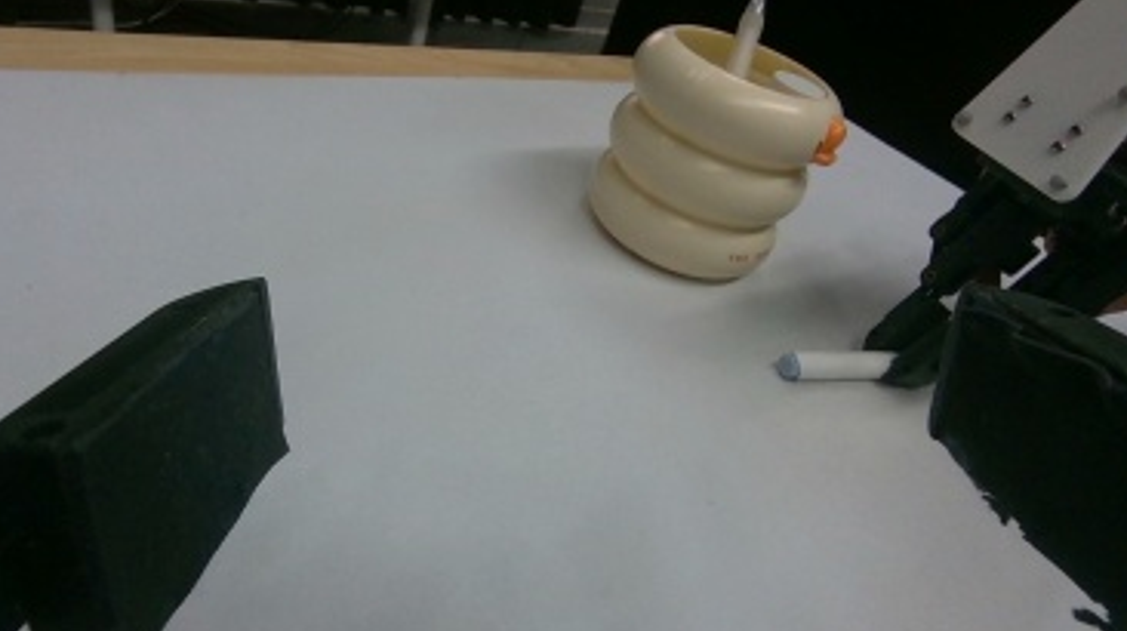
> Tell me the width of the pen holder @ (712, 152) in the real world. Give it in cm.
9.6 centimeters
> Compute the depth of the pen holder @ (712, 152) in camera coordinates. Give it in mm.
294 millimeters
